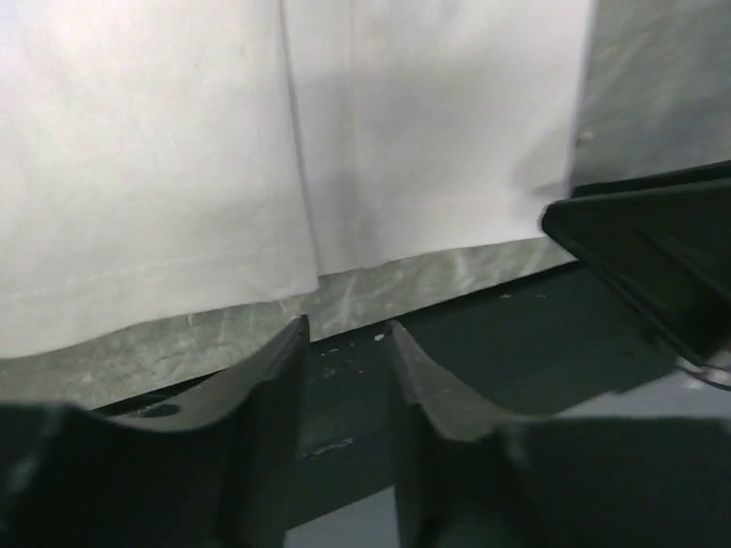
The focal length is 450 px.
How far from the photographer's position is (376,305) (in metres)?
0.231

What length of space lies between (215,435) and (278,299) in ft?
0.485

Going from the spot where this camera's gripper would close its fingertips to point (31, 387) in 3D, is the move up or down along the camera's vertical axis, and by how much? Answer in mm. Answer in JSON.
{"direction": "down", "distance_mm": 29}

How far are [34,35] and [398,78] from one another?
0.128 metres

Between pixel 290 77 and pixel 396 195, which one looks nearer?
pixel 290 77

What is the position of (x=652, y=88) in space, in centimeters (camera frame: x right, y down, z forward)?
(15.5, -10.1, 23.7)

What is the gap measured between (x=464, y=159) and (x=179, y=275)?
0.140 meters

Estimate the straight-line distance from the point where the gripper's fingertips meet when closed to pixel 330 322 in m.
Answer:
0.078

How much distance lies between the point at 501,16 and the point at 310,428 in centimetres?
22.2

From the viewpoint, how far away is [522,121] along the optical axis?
21.7cm

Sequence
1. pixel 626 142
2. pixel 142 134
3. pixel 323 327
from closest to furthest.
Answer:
1. pixel 142 134
2. pixel 323 327
3. pixel 626 142

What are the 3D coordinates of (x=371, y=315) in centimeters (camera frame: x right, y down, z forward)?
(0.4, 2.0, 23.3)

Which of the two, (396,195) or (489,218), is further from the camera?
(489,218)

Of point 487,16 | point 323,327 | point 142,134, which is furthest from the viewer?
point 323,327

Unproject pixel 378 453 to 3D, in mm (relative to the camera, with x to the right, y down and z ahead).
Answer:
(9, 108, 272)

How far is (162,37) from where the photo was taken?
15.3cm

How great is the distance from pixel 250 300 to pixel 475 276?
0.122 m

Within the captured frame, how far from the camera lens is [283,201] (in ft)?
0.629

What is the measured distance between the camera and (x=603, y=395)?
336 millimetres

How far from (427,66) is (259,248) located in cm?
10.6

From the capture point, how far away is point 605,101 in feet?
0.754

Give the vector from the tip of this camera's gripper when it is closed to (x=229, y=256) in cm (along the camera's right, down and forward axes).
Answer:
(-5.2, -2.7, 4.4)

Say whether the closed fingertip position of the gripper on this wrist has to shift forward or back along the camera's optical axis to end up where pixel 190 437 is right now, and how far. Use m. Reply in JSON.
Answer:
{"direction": "back", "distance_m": 0.094}

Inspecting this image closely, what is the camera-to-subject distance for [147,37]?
0.151 metres

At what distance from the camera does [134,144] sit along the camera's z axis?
163mm

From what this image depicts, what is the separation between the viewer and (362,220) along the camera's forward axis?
0.209m

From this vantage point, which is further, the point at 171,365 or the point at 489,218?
the point at 489,218
